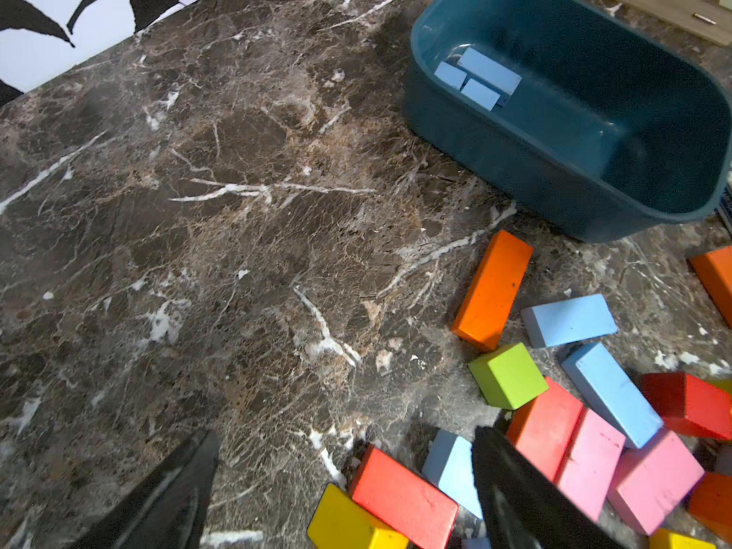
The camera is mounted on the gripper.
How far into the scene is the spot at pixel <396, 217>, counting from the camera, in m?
0.263
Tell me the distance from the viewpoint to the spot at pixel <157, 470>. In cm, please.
7.2
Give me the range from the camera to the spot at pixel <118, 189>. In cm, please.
23.0
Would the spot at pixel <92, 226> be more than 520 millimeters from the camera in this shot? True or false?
False.
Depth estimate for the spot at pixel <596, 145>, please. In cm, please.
31.8
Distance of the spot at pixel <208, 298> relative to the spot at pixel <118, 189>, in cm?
11.7
